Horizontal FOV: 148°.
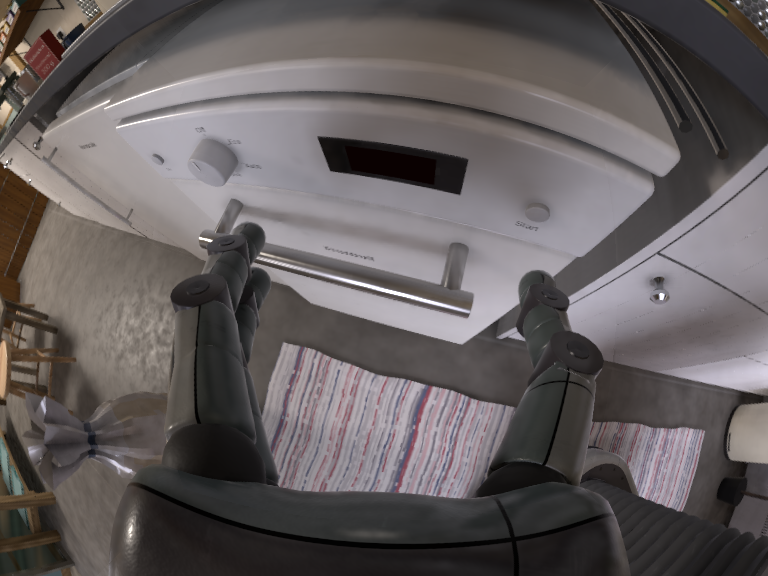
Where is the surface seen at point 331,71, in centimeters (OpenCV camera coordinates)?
(-2.6, -10.6, 11.7)

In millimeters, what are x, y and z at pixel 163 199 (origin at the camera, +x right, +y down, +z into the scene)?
(-442, -177, 462)

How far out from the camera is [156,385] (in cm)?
88.6

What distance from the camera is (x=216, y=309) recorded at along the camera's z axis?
0.217ft

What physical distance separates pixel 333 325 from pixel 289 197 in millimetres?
683

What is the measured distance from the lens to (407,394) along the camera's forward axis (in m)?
0.816

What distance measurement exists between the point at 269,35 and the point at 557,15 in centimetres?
20.9

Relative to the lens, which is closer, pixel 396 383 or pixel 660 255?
pixel 660 255

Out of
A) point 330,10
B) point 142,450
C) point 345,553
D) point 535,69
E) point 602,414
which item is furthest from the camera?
point 602,414

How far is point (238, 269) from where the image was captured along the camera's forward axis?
9.1 cm

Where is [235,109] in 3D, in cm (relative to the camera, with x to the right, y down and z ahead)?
(-9.4, -11.2, 14.7)

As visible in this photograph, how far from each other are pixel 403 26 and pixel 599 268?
37.4 centimetres

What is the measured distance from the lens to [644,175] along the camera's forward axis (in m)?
0.107

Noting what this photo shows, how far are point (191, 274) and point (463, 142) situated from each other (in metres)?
1.194

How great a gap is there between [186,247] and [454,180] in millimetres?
983

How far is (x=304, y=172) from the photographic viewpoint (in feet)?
0.661

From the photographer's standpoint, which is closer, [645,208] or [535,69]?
[535,69]

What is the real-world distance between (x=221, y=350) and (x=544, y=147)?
0.499 feet

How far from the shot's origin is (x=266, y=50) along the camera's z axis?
124 millimetres

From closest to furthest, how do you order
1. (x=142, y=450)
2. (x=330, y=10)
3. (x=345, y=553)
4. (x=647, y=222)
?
(x=345, y=553) < (x=330, y=10) < (x=647, y=222) < (x=142, y=450)

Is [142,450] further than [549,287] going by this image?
Yes

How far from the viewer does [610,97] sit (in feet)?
0.307

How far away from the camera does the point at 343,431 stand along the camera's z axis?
79.8 centimetres
